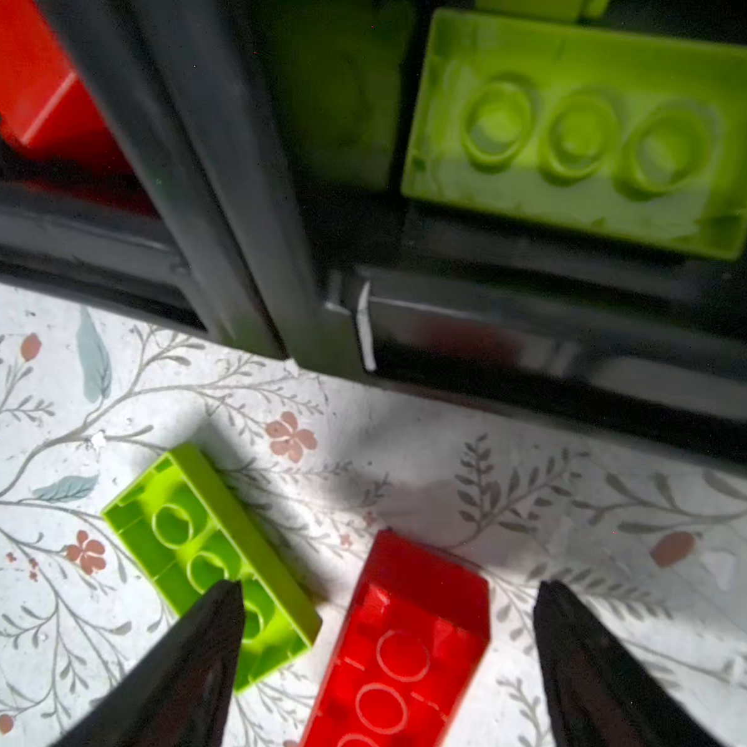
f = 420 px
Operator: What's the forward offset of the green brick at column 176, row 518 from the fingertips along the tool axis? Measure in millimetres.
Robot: Around 29 mm
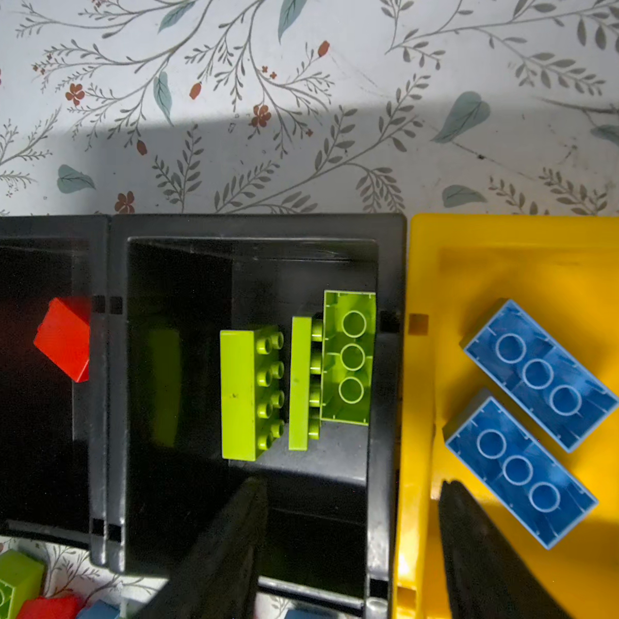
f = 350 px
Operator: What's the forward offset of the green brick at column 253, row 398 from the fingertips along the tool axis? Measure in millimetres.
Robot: Around 77 mm
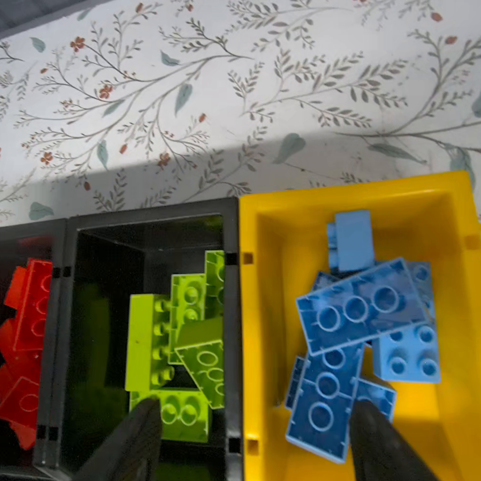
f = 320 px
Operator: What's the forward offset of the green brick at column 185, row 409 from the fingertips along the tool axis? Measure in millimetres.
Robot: Around 94 mm
